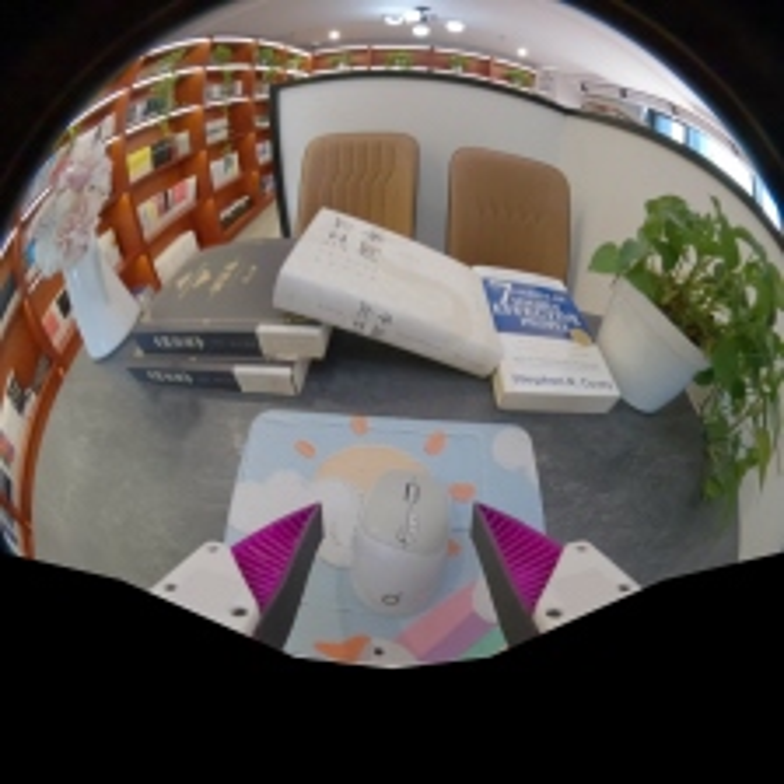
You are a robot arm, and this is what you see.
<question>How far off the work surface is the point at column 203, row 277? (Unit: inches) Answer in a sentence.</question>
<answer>The point at column 203, row 277 is 2.8 inches above the work surface.</answer>
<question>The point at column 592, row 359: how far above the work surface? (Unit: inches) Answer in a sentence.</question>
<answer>Measured up from the work surface, the point at column 592, row 359 is at 1.2 inches.</answer>
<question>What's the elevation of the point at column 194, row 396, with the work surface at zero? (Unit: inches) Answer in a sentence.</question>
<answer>The point at column 194, row 396 is 0.0 inches above the work surface.</answer>
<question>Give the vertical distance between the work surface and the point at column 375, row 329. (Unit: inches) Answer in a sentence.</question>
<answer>The point at column 375, row 329 is 2.3 inches above the work surface.</answer>
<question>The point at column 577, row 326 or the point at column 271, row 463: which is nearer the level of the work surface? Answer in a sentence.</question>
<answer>The one that's lower is the point at column 271, row 463.</answer>
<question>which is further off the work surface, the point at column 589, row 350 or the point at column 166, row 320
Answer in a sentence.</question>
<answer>The one that's higher is the point at column 166, row 320.</answer>
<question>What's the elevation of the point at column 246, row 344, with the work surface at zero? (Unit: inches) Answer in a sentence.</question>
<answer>Relative to the work surface, the height of the point at column 246, row 344 is 1.9 inches.</answer>
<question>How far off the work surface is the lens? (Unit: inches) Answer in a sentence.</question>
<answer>The camera is 9.1 inches above the work surface.</answer>
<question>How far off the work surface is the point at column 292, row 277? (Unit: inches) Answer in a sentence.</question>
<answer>Relative to the work surface, the height of the point at column 292, row 277 is 4.2 inches.</answer>
